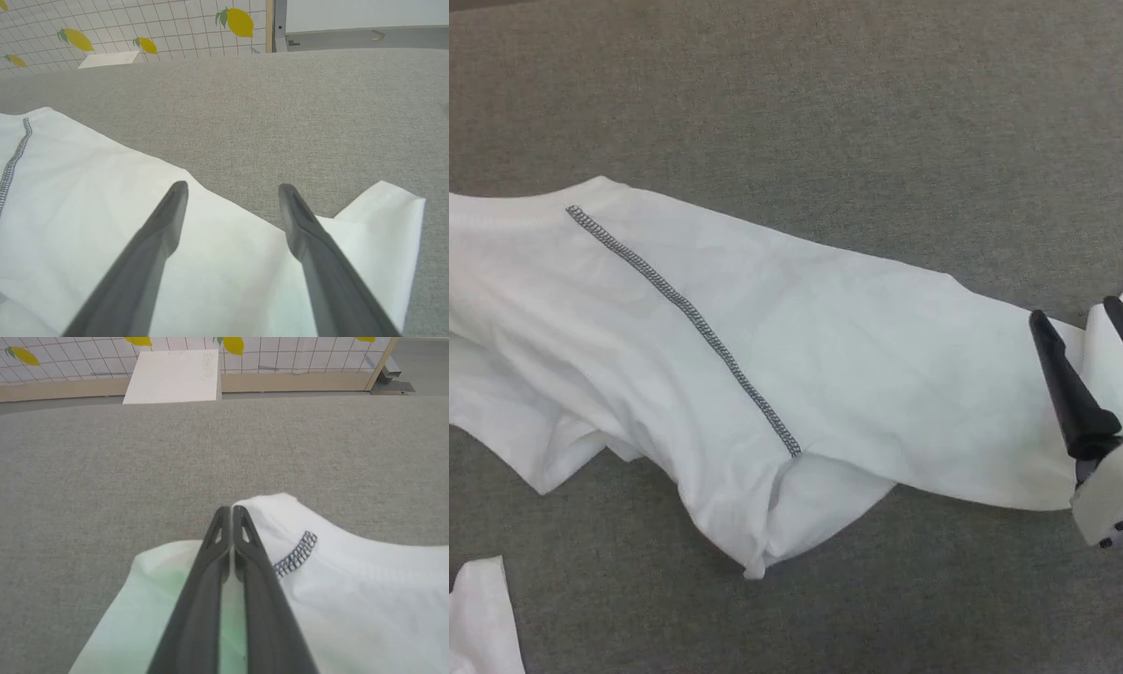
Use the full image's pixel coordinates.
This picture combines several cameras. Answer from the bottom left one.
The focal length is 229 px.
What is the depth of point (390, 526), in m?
0.13
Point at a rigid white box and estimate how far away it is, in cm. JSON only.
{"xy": [173, 376], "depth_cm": 57.7}
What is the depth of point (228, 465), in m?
0.17
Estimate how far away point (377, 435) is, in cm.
17.2
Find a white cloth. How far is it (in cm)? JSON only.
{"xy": [370, 598], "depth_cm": 11.7}
